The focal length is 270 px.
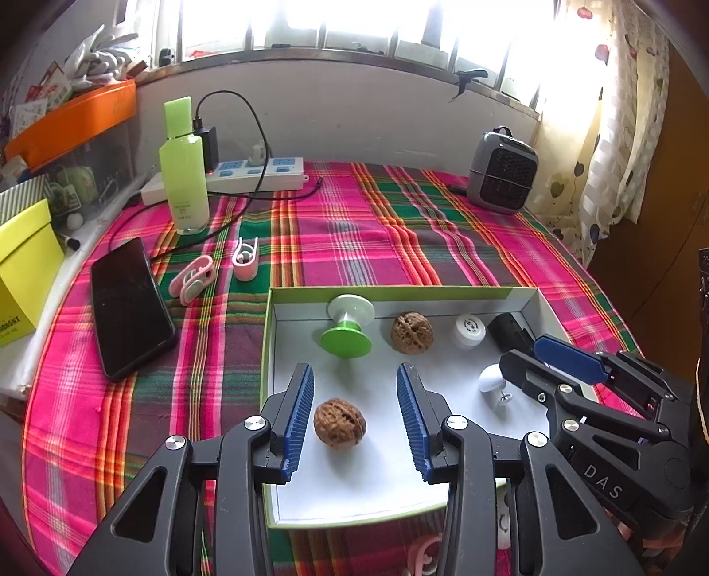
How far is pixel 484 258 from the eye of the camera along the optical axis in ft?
0.99

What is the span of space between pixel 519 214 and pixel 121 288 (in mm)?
611

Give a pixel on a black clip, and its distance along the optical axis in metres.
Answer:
[510, 330], 0.199 metres

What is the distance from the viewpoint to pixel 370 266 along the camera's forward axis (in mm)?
259

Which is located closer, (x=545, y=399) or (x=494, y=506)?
(x=494, y=506)

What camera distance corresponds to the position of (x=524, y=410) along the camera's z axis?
0.565 feet

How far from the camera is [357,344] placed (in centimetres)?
17.4

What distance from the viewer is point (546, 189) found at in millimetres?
551

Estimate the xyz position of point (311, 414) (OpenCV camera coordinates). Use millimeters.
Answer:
(-27, 71, 159)

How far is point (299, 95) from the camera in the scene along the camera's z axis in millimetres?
404

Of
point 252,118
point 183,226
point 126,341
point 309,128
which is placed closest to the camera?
point 126,341

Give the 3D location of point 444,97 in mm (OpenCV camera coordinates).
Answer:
(193, -439, 445)

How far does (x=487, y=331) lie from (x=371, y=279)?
115 millimetres

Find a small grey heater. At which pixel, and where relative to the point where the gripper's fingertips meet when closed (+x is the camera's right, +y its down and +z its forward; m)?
(501, 171), offset (0.232, -0.240, 0.221)

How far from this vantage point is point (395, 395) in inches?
6.87

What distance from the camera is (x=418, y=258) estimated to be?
0.918 feet

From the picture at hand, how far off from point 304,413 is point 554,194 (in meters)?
0.79

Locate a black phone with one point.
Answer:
(129, 306)

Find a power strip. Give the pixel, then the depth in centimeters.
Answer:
[257,175], 32.8 centimeters

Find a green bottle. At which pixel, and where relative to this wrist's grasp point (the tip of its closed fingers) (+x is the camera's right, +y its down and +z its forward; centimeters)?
(183, 171), offset (-17.4, -16.7, 8.4)

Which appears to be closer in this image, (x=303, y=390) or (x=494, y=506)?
(x=494, y=506)

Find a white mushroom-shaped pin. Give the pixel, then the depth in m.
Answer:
(492, 381), 0.167 m

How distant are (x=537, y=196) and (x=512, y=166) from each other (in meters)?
0.35
